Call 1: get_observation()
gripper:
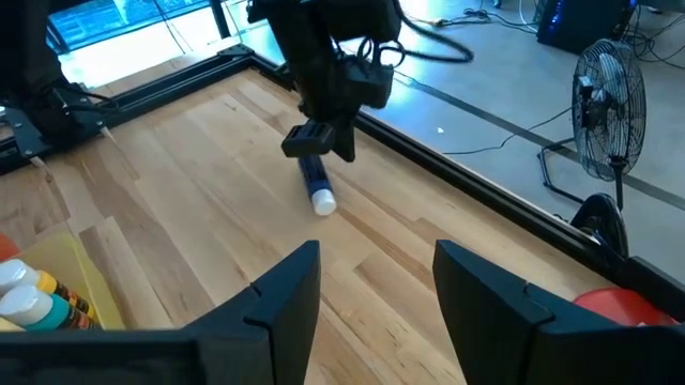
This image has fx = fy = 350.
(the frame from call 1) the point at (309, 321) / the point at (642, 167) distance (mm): 2096
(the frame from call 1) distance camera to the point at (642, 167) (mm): 1633
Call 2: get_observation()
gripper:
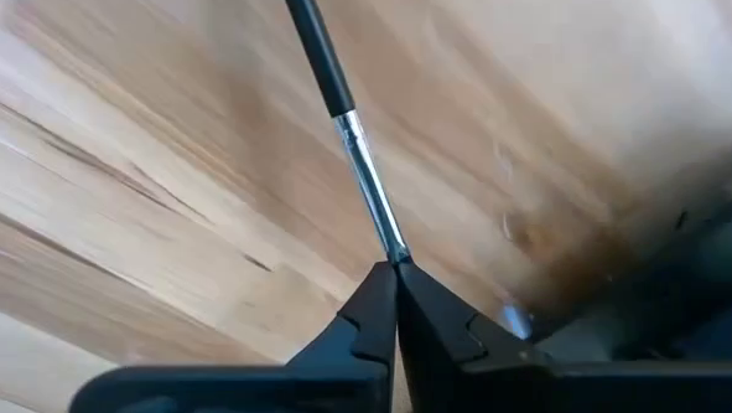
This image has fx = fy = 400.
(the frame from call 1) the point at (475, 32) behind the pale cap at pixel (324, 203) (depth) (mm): 2302
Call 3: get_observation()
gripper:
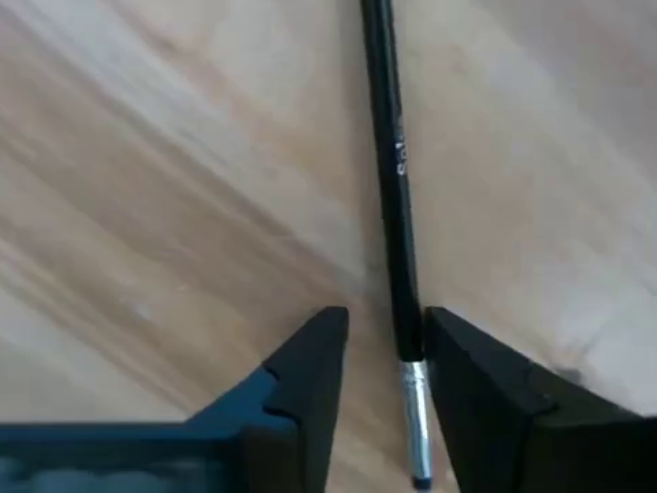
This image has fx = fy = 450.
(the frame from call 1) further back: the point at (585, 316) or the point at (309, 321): point at (309, 321)
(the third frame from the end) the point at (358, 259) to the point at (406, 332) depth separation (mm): 60
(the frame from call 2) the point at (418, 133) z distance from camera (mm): 120
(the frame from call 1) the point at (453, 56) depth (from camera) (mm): 2487
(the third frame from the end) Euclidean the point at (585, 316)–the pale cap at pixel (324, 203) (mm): 379
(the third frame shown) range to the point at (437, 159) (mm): 88
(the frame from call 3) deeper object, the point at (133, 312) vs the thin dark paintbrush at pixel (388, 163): point at (133, 312)
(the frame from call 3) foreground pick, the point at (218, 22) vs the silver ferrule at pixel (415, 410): point at (218, 22)
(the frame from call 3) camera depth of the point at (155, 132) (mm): 92
